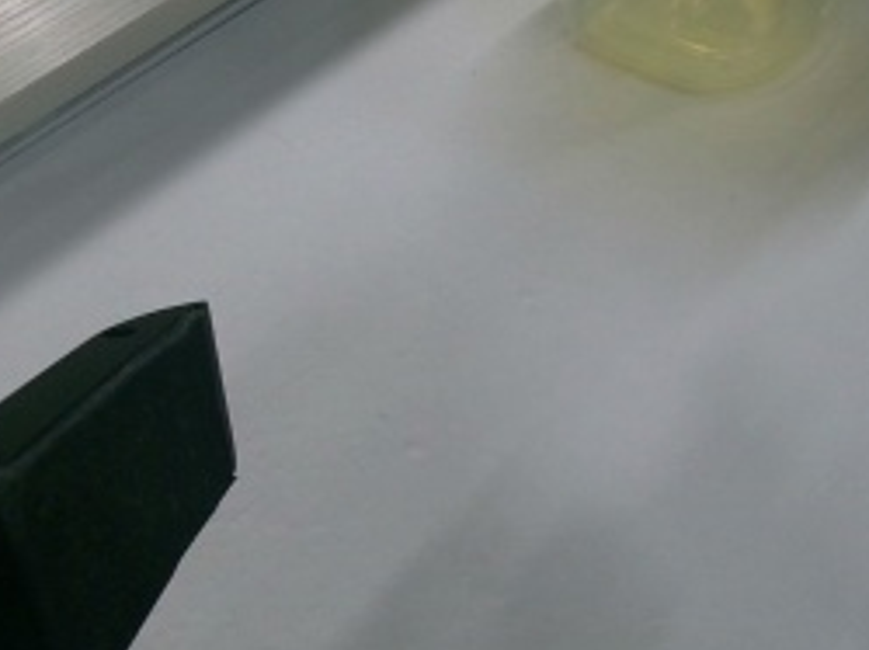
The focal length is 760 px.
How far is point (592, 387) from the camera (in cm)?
15.7
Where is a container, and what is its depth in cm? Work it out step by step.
Location: (703, 8)
Endpoints: (571, 17), (822, 17)
Apparent size = 822 - 571 = 251 px
Physical size ≈ 7.1 cm
Depth = focal length * physical size / apparent size = 760 * 7.1 / 251 = 21.5 cm
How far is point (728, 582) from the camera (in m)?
0.135
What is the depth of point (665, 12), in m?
0.217
